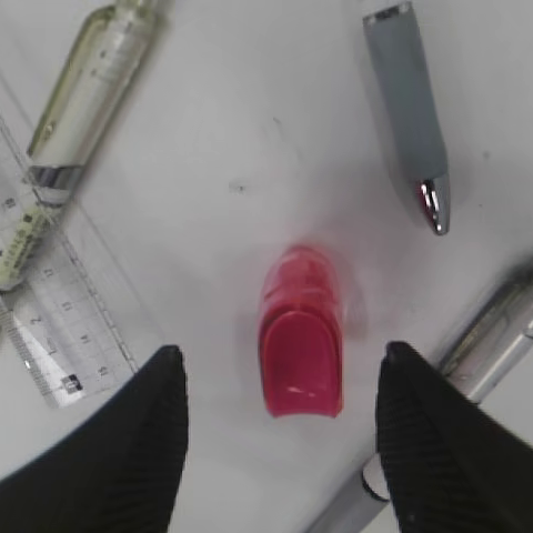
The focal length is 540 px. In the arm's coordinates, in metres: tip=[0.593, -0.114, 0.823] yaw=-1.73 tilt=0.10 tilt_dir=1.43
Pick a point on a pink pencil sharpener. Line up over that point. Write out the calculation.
Pink pencil sharpener: at (303, 334)
Going straight down, the gripper lands at: (279, 356)
Gap right in the picture ≈ 0.005 m
Gap up in the picture ≈ 0.006 m
Picture right, in the arm's axes = (cos(yaw), sin(yaw)) = (cos(-1.73), sin(-1.73)) = (-0.159, -0.987)
Picture up, in the arm's axes = (-sin(yaw), cos(yaw)) = (0.987, -0.159)
Move = gap right * picture right + gap up * picture up = 0.005 * (-0.159, -0.987) + 0.006 * (0.987, -0.159) = (0.005, -0.006) m
New position = tip + move = (0.593, -0.114) + (0.005, -0.006) = (0.598, -0.120) m
Distance to move = sqrt(0.005^2 + (-0.006)^2) = 0.008 m
Lined up to begin with (within 0.02 m)? 0.008 < 0.02, so yes
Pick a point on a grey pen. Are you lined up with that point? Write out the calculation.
Grey pen: at (410, 100)
Going straight down, the gripper lands at: (279, 356)
Gap right in the picture ≈ 0.028 m
Gap up in the picture ≈ 0.051 m
Picture right, in the arm's axes = (cos(yaw), sin(yaw)) = (cos(-1.73), sin(-1.73)) = (-0.159, -0.987)
Picture up, in the arm's axes = (-sin(yaw), cos(yaw)) = (0.987, -0.159)
Move = gap right * picture right + gap up * picture up = 0.028 * (-0.159, -0.987) + 0.051 * (0.987, -0.159) = (0.046, -0.036) m
New position = tip + move = (0.593, -0.114) + (0.046, -0.036) = (0.639, -0.150) m
Distance to move = sqrt(0.046^2 + (-0.036)^2) = 0.058 m
Lined up (within 0.02 m)? 0.058 >= 0.02, so no
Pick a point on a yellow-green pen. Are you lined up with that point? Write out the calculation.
Yellow-green pen: at (83, 100)
Going straight down, the gripper lands at: (279, 356)
Gap right in the picture ≈ -0.051 m
Gap up in the picture ≈ 0.050 m
Picture right, in the arm's axes = (cos(yaw), sin(yaw)) = (cos(-1.73), sin(-1.73)) = (-0.159, -0.987)
Picture up, in the arm's axes = (-sin(yaw), cos(yaw)) = (0.987, -0.159)
Move = gap right * picture right + gap up * picture up = -0.051 * (-0.159, -0.987) + 0.050 * (0.987, -0.159) = (0.057, 0.042) m
New position = tip + move = (0.593, -0.114) + (0.057, 0.042) = (0.650, -0.072) m
Distance to move = sqrt(0.057^2 + 0.042^2) = 0.071 m
Lined up (within 0.02 m)? 0.071 >= 0.02, so no
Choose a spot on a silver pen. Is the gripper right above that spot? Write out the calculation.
Silver pen: at (515, 312)
Going straight down, the gripper lands at: (279, 356)
Gap right in the picture ≈ 0.060 m
Gap up in the picture ≈ -0.002 m
Picture right, in the arm's axes = (cos(yaw), sin(yaw)) = (cos(-1.73), sin(-1.73)) = (-0.159, -0.987)
Picture up, in the arm's axes = (-sin(yaw), cos(yaw)) = (0.987, -0.159)
Move = gap right * picture right + gap up * picture up = 0.060 * (-0.159, -0.987) + (-0.002) * (0.987, -0.159) = (-0.012, -0.059) m
New position = tip + move = (0.593, -0.114) + (-0.012, -0.059) = (0.581, -0.173) m
Distance to move = sqrt((-0.012)^2 + (-0.059)^2) = 0.060 m
Lined up (within 0.02 m)? 0.060 >= 0.02, so no
